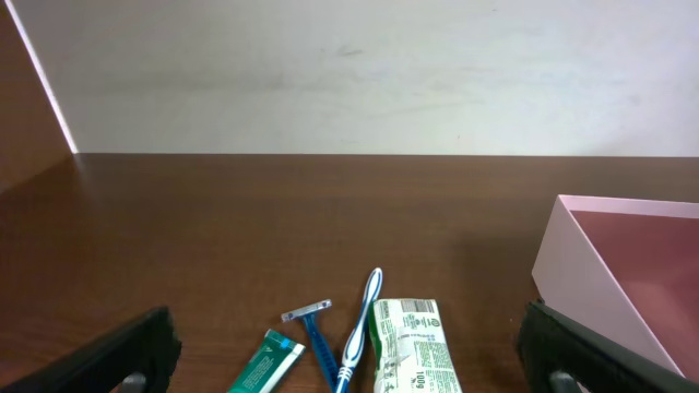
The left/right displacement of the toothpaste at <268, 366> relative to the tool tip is six centimetres to the left.
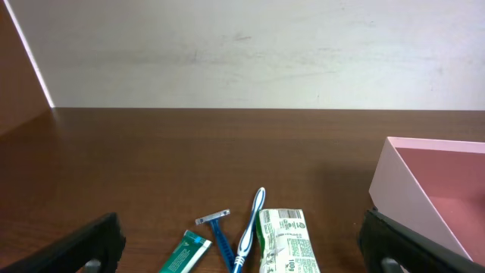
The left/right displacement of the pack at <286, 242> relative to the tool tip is four centimetres to the right.
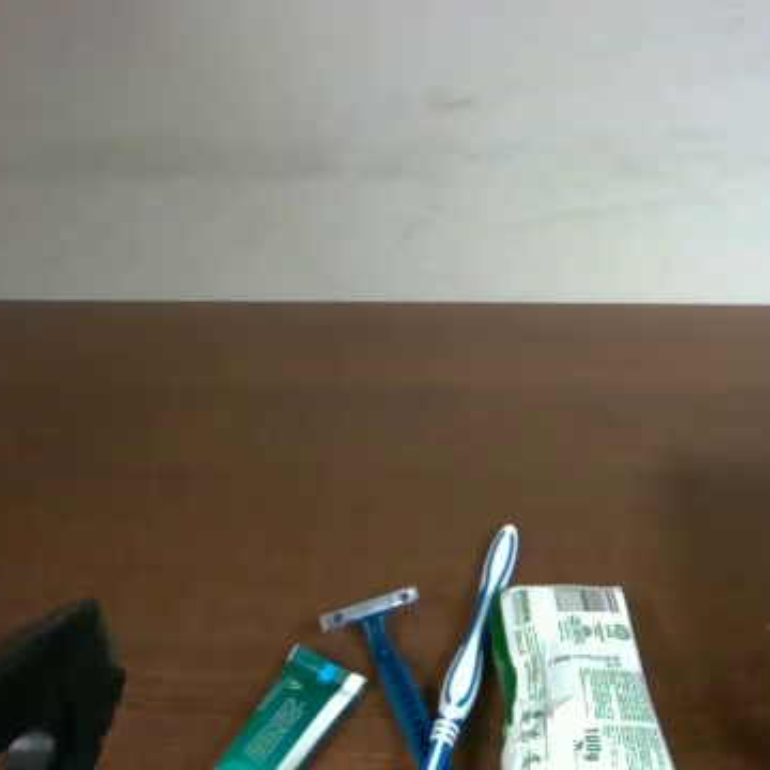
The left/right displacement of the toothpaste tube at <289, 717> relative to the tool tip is six centimetres to the left.
